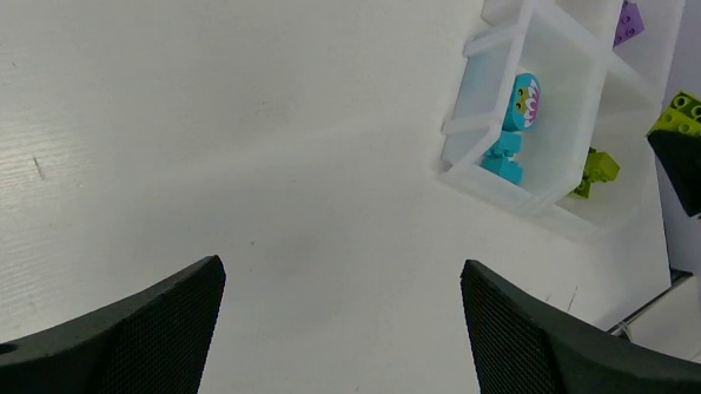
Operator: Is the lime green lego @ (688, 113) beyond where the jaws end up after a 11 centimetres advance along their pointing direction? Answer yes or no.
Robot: Yes.
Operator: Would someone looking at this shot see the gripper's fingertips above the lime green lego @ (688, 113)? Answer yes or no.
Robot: No.
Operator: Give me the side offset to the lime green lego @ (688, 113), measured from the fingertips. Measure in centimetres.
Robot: Right by 28.8 centimetres.
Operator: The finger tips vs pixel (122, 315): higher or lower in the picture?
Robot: Higher.
